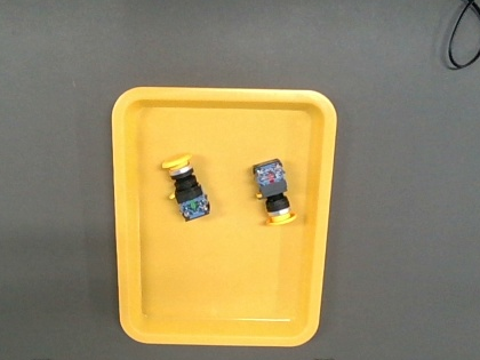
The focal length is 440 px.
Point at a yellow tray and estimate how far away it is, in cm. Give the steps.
Position in the image: (224, 276)
Opposite edges: (219, 344), (225, 88)
Apparent span = sqrt((225 - 219)^2 + (344 - 88)^2) = 256 px
Actual span ≈ 33.2 cm
Depth = focal length * actual span / apparent span = 440 * 33.2 / 256 = 57.1 cm
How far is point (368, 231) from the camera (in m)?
0.578
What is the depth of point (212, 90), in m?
0.516
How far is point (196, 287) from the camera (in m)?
0.604
